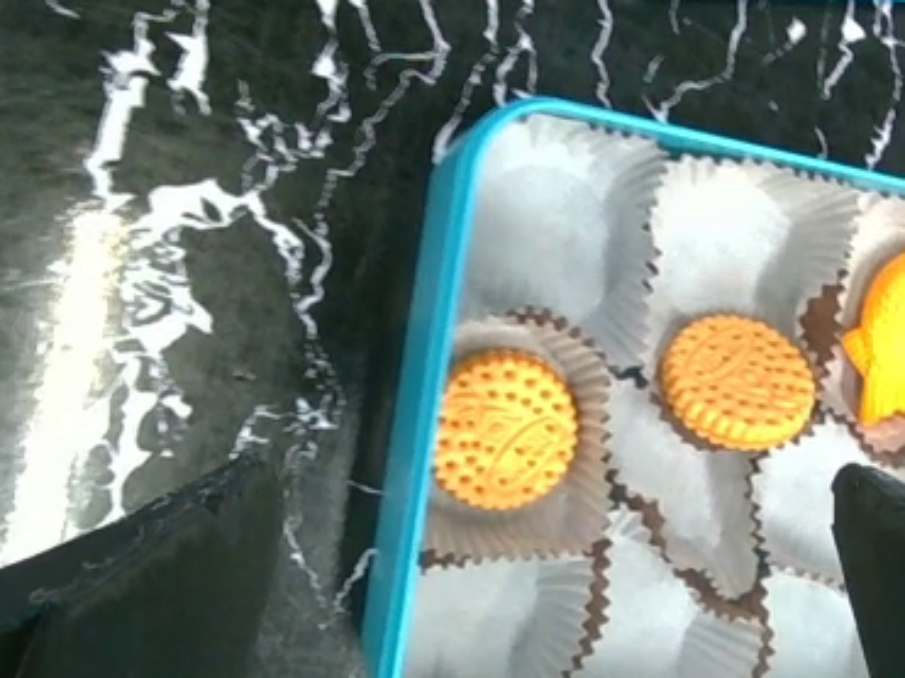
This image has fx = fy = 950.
If a hook dragged the orange cookie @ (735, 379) horizontally until it reached the nearer side edge of the picture, would it move left or right?
a) left
b) right
Answer: b
To move the orange cookie toward the middle of the image, do I slide it left or right?
a) right
b) left
Answer: b
